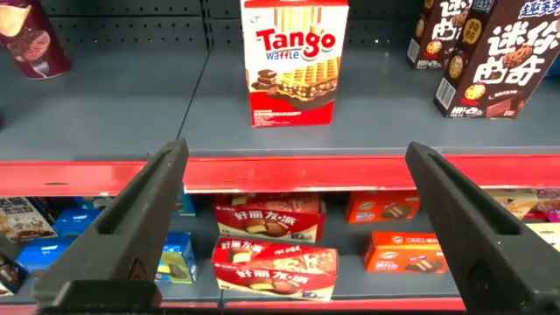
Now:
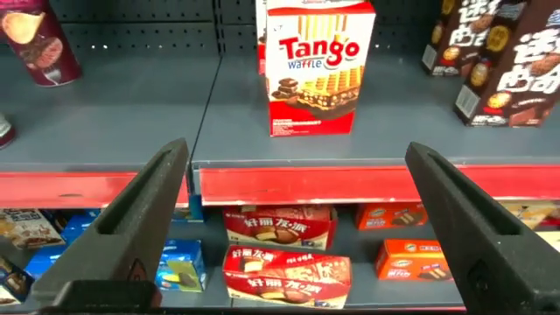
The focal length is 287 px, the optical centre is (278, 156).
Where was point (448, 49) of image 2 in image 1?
[431, 43]
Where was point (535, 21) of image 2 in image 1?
[507, 13]
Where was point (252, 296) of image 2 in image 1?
[241, 287]
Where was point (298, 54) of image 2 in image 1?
[276, 46]
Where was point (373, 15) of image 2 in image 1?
[346, 7]
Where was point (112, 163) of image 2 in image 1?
[96, 152]
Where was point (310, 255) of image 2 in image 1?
[298, 247]
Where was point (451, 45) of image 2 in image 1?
[433, 38]
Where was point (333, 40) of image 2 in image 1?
[309, 32]
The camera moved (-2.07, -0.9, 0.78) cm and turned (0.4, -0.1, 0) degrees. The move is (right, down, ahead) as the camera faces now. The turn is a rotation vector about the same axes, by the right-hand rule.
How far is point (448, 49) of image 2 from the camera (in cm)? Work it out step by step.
Same point in image 1: (431, 43)
Lens distortion: small
Corrected for the turn = (431, 43) rotated by (-0.4, 0.1, 0) degrees = (431, 45)
Parallax in x = 431 - 448 = -17 px
Pixels from centre = 431 - 278 = 153 px
Depth = (focal length * move right - pixels from centre * move ahead) / parallax = (287 * (-2.07) - 153 * 0.78) / (-17) = (-594.09 - 119.34) / (-17) = -713.43 / (-17) = 42.0 cm
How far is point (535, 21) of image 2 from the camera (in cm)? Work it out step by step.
Same point in image 1: (507, 13)
Lens distortion: small
Corrected for the turn = (507, 13) rotated by (-0.4, 0.1, 0) degrees = (507, 15)
Parallax in x = 507 - 535 = -28 px
Pixels from centre = 507 - 278 = 229 px
Depth = (focal length * move right - pixels from centre * move ahead) / parallax = (287 * (-2.07) - 229 * 0.78) / (-28) = (-594.09 - 178.62) / (-28) = -772.71 / (-28) = 27.6 cm
